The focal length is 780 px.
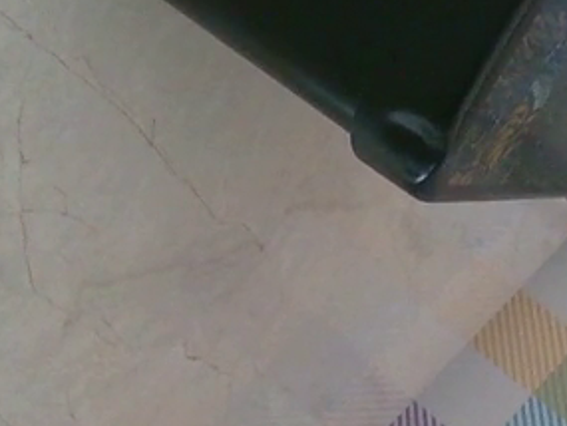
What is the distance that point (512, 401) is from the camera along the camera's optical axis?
2.654ft

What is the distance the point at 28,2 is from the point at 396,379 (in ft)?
1.699

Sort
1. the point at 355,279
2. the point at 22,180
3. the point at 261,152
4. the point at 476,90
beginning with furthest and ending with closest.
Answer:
1. the point at 355,279
2. the point at 261,152
3. the point at 22,180
4. the point at 476,90

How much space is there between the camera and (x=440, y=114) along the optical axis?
0.115 meters

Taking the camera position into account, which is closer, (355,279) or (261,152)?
(261,152)

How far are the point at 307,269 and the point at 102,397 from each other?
0.368 ft

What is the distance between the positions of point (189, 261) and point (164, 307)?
2.0cm

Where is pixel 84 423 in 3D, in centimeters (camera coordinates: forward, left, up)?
(27.2, 7.1, -7.5)

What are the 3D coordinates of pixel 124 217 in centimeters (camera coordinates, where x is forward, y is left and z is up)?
(21.9, 4.4, -0.2)

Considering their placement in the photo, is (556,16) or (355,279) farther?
(355,279)

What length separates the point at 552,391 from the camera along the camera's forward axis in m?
0.810

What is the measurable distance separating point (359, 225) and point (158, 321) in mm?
122

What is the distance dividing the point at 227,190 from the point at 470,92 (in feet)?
0.484

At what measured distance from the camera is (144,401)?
0.981ft

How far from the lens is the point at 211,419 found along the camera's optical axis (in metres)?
0.365

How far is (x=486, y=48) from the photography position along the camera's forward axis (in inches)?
4.38

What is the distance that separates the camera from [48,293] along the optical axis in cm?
21.3

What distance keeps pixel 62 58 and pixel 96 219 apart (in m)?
0.053

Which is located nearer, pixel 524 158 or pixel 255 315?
pixel 524 158

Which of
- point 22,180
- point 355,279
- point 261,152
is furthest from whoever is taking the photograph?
point 355,279

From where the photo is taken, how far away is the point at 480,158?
0.131 meters

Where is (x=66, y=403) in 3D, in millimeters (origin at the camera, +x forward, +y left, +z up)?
(255, 73, -64)

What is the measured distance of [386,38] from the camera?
0.118 m
